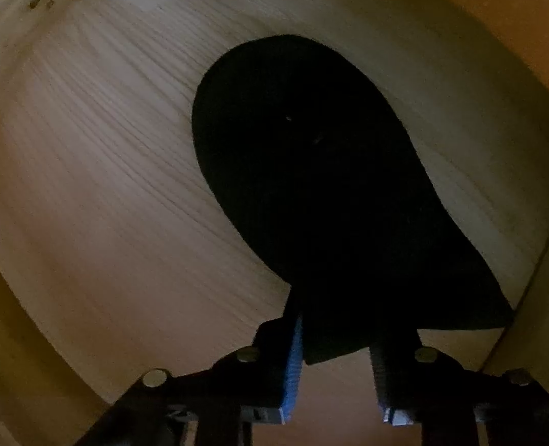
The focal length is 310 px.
Prompt: what depth is pixel (193, 145) at
No need to be exact.
Response: Looks like 15 cm.

Prompt: i need the depth for pixel (334, 31)
No need to be exact.
Response: 15 cm, roughly.

Prompt: Find the depth of pixel (546, 164). No need to be exact.
Response: About 14 cm.

Prompt: Is the camera more than 6 cm away from pixel (502, 109)? (yes/no)
Response: yes

Prompt: In this picture, how far from the camera is pixel (109, 277)? No need to be exact.
Response: Its depth is about 14 cm.

Prompt: depth from camera for pixel (490, 240)
No need to be exact.
Response: 14 cm.

